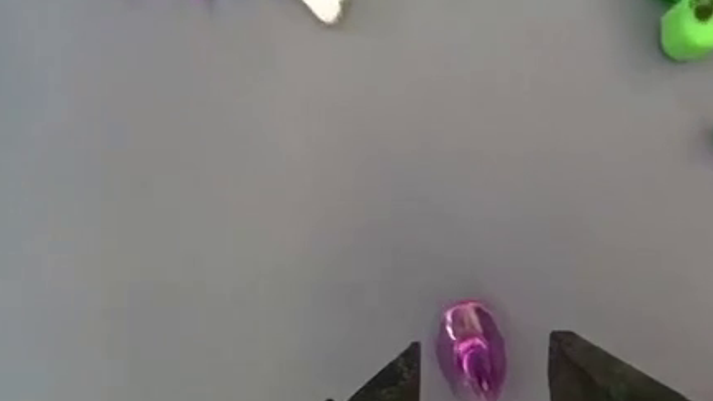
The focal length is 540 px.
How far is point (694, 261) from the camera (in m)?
0.118
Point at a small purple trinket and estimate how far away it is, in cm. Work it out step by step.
Pixel: (471, 345)
Opposite edges: (442, 371), (503, 340)
Apparent span = sqrt((503 - 442)**2 + (371 - 340)**2) = 68 px
Physical span ~ 1.5 cm
Depth = focal length * physical span / apparent span = 540 * 1.5 / 68 = 11.9 cm
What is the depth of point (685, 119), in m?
0.115
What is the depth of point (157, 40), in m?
0.108
